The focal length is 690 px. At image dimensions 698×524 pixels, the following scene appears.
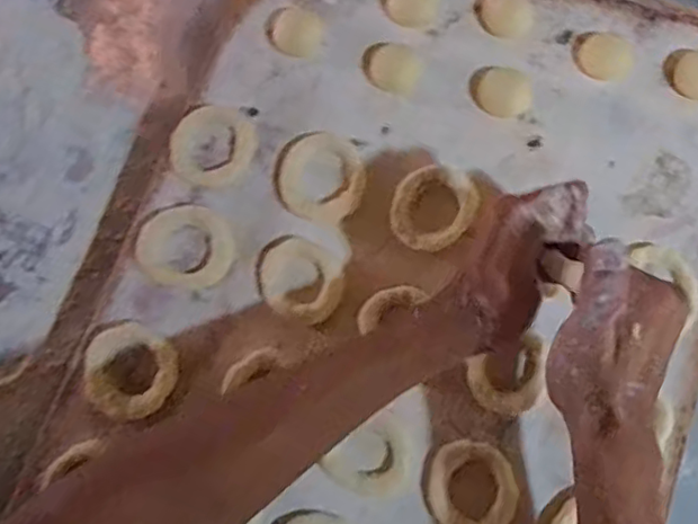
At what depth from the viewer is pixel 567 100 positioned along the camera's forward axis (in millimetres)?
499

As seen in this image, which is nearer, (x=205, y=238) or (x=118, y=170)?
(x=205, y=238)

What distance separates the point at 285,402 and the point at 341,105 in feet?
0.72

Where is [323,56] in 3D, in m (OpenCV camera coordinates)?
(-0.018, -0.158, 0.529)

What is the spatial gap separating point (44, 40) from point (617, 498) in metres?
0.57

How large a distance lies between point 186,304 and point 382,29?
250 mm

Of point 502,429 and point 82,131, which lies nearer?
point 502,429

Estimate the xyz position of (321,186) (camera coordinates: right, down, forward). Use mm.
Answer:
(-18, -56, 511)

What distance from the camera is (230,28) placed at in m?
0.55

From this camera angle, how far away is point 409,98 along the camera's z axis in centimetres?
51.4

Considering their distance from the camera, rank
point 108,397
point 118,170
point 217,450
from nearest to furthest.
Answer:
point 217,450, point 108,397, point 118,170

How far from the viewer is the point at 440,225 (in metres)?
0.49

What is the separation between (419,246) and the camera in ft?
1.61

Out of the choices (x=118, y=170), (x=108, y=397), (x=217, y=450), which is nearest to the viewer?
(x=217, y=450)

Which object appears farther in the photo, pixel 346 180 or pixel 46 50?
pixel 46 50

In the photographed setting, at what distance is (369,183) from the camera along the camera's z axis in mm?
506

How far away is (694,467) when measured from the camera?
1400mm

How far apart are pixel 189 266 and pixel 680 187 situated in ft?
1.19

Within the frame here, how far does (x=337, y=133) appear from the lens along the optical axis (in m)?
0.52

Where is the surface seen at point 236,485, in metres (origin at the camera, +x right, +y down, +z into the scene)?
(-0.062, 0.129, 0.428)

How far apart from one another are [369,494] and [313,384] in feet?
0.30

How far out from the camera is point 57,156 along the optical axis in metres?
0.61

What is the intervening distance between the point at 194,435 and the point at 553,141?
321 millimetres
